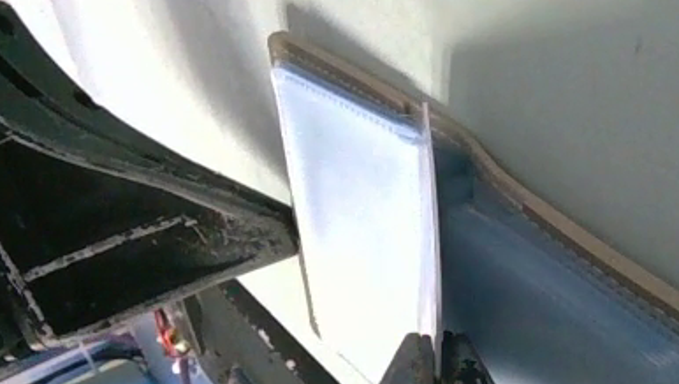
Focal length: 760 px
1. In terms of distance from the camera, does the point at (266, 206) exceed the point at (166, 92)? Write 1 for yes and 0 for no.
0
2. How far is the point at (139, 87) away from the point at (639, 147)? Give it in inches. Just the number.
12.3
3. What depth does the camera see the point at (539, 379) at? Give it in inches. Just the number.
5.3
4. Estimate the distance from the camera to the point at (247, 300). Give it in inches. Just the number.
14.3
